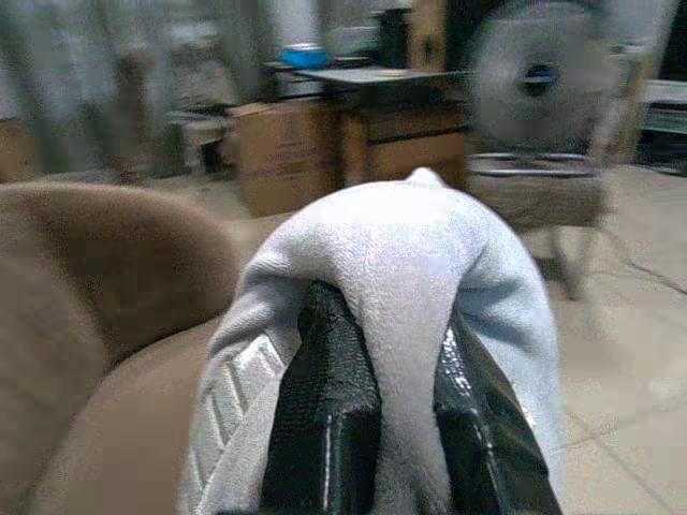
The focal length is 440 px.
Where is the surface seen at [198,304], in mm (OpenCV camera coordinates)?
(-292, 92, 878)

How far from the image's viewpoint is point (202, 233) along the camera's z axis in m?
0.870

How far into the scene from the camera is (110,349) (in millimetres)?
790

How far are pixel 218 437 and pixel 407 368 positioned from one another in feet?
0.203

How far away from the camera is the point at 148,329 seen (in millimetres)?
837

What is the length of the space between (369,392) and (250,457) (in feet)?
0.129

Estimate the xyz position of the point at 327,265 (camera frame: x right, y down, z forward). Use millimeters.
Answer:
(-3, 1, 77)

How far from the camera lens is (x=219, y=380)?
0.118 m

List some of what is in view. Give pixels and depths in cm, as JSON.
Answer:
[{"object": "grey fabric", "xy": [397, 246], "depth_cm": 7.1}]

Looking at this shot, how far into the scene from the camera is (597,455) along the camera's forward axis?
966 millimetres

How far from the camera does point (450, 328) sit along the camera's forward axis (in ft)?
0.224

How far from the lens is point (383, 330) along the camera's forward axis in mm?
63

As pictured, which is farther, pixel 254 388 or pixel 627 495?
pixel 627 495

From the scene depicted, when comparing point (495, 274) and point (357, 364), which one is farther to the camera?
point (495, 274)

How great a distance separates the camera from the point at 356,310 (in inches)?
2.64

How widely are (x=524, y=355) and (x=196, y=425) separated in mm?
85

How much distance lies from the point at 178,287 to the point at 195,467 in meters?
0.802

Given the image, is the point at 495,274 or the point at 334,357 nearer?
the point at 334,357
